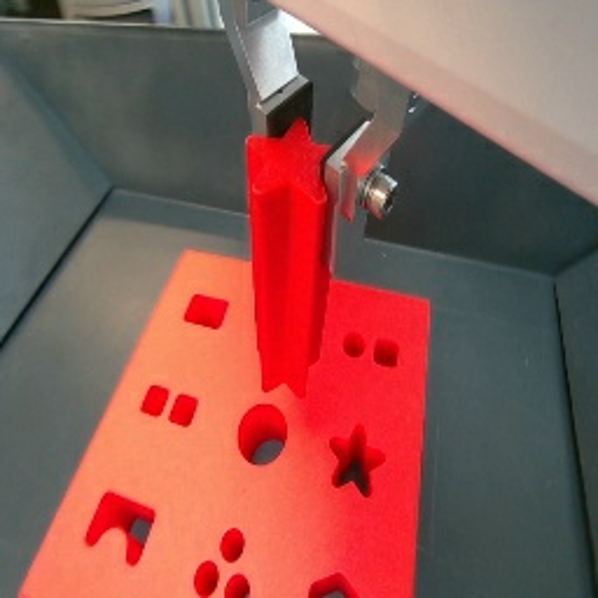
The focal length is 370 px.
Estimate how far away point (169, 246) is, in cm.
43.1
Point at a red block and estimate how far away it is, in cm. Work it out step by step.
Pixel: (195, 477)
Edges: (102, 424), (421, 443)
Size in the image = sqrt((421 - 102)^2 + (443 - 424)^2) = 320 px
True size ≈ 23.1 cm
Depth = focal length * true size / size in the image = 370 * 23.1 / 320 = 26.7 cm
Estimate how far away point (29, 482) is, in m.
0.305
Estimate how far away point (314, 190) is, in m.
0.121
